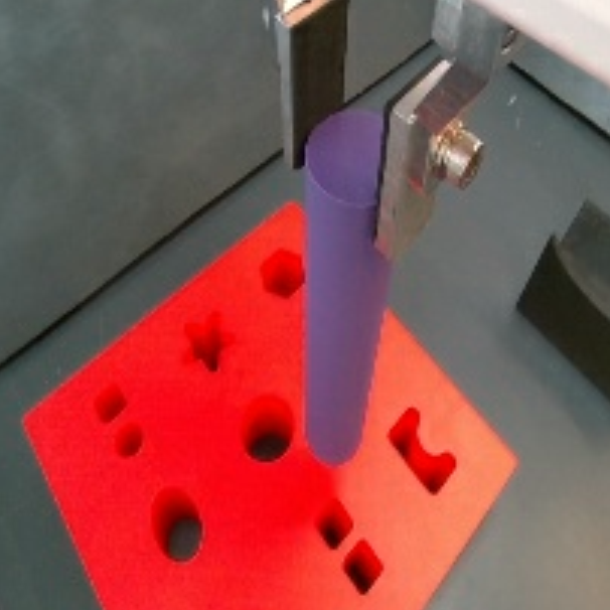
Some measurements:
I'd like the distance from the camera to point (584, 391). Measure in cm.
38.3 cm
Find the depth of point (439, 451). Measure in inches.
12.1 in
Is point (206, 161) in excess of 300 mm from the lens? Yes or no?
yes
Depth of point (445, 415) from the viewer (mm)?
318 mm
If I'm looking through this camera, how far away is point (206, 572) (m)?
0.275 m
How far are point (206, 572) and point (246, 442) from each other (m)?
0.074 m
